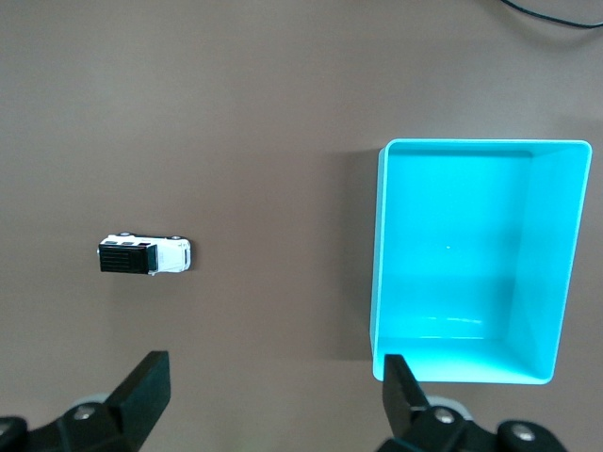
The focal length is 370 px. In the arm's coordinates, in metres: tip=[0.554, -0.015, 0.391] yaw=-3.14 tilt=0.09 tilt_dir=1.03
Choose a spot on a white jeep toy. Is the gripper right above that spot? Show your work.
White jeep toy: at (143, 255)
Going straight down, the gripper lands at: (305, 217)
Offset right in the picture ≈ -0.230 m
Offset up in the picture ≈ -0.046 m
Picture right, in the arm's axes = (cos(yaw), sin(yaw)) = (cos(-3.14), sin(-3.14)) = (-1.000, -0.002)
Picture up, in the arm's axes = (-sin(yaw), cos(yaw)) = (0.002, -1.000)
Move = offset right × picture right + offset up × picture up = -0.230 × (-1.000, -0.002) + (-0.046) × (0.002, -1.000) = (0.230, 0.046) m
New position = tip + move = (0.554, -0.015) + (0.230, 0.046) = (0.784, 0.031) m
Length of the move = √(0.230² + 0.046²) = 0.235 m
Lined up (within 0.02 m)? 0.235 ≥ 0.02, so no
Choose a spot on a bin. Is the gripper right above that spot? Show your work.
Bin: at (379, 255)
Going straight down, the gripper lands at: (305, 217)
Offset right in the picture ≈ 0.099 m
Offset up in the picture ≈ -0.038 m
Picture right, in the arm's axes = (cos(yaw), sin(yaw)) = (cos(-3.14), sin(-3.14)) = (-1.000, -0.002)
Picture up, in the arm's axes = (-sin(yaw), cos(yaw)) = (0.002, -1.000)
Move = offset right × picture right + offset up × picture up = 0.099 × (-1.000, -0.002) + (-0.038) × (0.002, -1.000) = (-0.099, 0.038) m
New position = tip + move = (0.554, -0.015) + (-0.099, 0.038) = (0.455, 0.023) m
Length of the move = √((-0.099)² + 0.038²) = 0.106 m
Lined up (within 0.02 m)? 0.106 ≥ 0.02, so no
